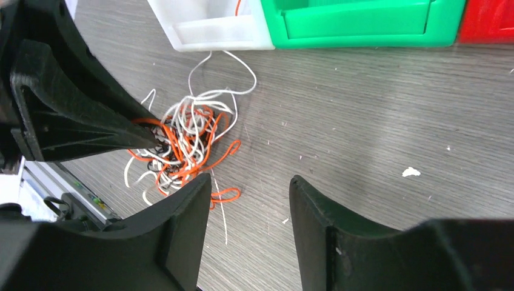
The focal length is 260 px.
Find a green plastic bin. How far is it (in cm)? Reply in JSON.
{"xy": [309, 23], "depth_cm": 18.4}
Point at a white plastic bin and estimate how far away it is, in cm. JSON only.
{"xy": [202, 25], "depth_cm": 23.8}
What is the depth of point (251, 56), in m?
0.26
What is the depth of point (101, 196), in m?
0.40
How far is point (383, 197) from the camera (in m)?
0.19
